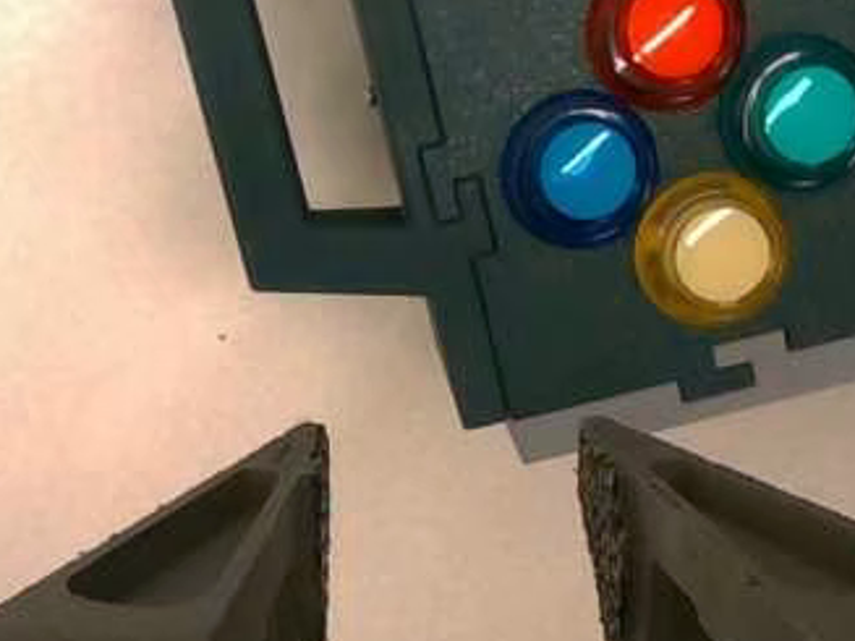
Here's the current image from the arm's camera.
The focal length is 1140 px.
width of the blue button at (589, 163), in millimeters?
20 millimeters

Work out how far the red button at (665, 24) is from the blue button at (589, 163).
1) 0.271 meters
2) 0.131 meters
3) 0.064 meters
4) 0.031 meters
4

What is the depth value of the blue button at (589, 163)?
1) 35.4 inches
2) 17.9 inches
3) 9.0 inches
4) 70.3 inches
3

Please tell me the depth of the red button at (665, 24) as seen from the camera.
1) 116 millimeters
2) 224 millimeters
2

